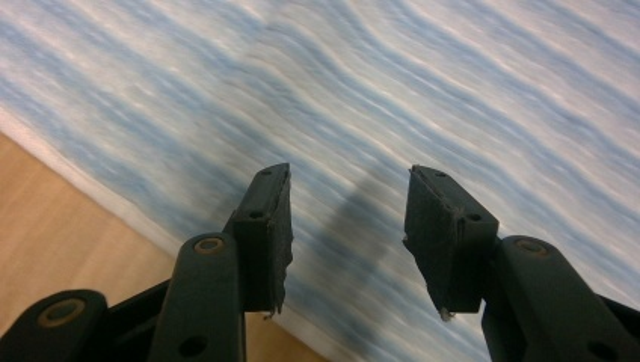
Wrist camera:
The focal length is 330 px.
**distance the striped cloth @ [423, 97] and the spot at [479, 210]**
85 millimeters

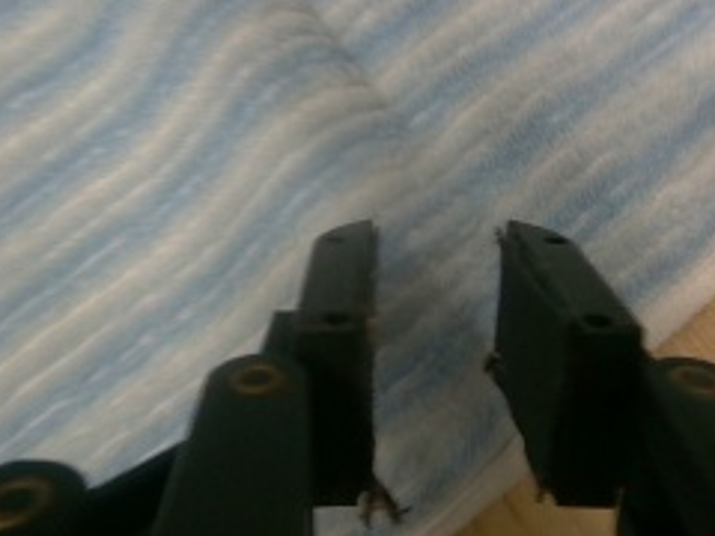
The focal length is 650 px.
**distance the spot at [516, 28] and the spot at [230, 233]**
78 millimeters

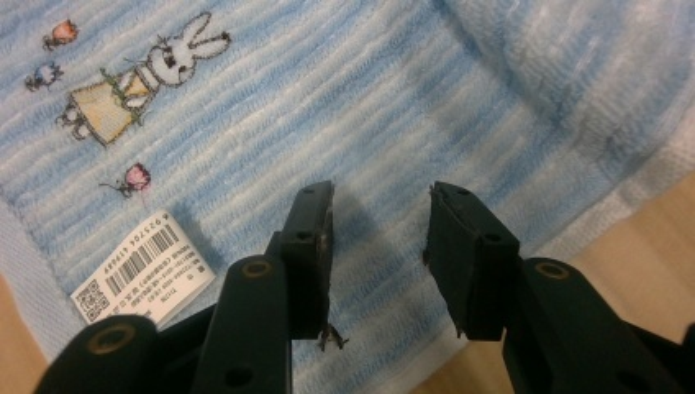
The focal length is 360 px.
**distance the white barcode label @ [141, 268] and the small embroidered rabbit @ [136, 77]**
65 millimeters

